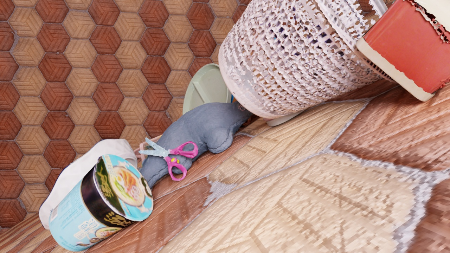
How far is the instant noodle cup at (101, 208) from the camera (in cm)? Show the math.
Edges: (136, 167), (63, 247)
Actual size ~ 15.9 cm
Size in the image = sqrt((136 - 63)**2 + (247 - 167)**2) = 108 px
Focal length ~ 320 px
Distance from the camera = focal length * actual size / size in the image = 320 * 15.9 / 108 = 47.1 cm
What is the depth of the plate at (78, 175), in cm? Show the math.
Edges: (38, 211), (131, 146)
Actual size ~ 21.1 cm
Size in the image = sqrt((131 - 38)**2 + (211 - 146)**2) = 113 px
Distance from the camera = focal length * actual size / size in the image = 320 * 21.1 / 113 = 59.8 cm
